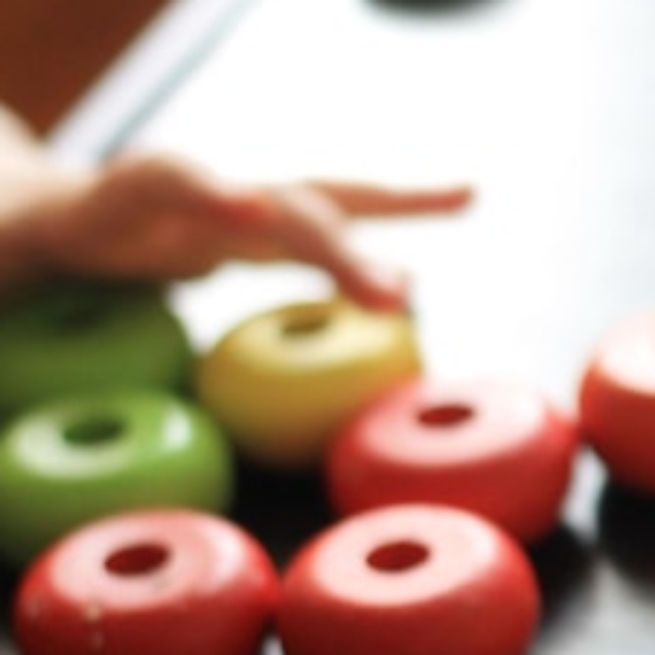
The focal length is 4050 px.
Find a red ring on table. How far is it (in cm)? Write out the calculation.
Pixel: (147, 612)
Edges: (16, 638), (278, 586)
Apparent size = √((278 − 16)² + (638 − 586)²) = 267 px
Real size ≈ 3.8 cm
Distance from the camera = focal length × real size ÷ apparent size = 4050 × 3.8 ÷ 267 = 57.6 cm
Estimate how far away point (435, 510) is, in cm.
59.1
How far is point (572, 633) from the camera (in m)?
0.592
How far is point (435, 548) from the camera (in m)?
0.582
